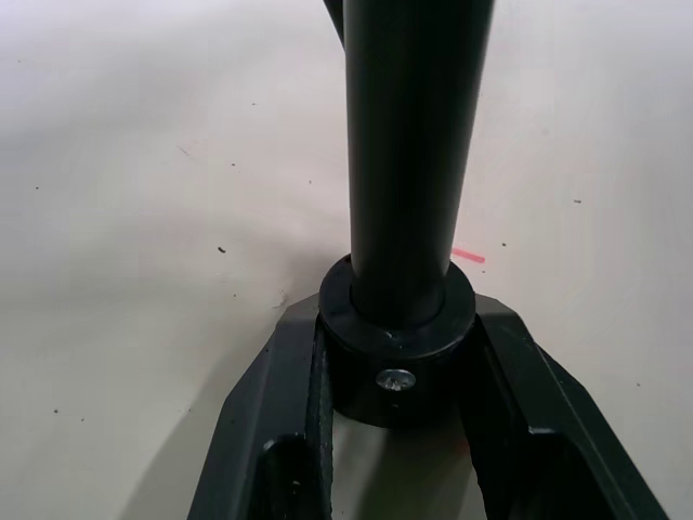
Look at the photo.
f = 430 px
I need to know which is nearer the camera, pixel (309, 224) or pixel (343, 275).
pixel (343, 275)
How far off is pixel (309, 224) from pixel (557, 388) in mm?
83 mm
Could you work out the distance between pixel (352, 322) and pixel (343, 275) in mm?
12 mm
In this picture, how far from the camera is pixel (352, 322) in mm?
74 mm
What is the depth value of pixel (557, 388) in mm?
63 mm
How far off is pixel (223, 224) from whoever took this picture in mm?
128 mm
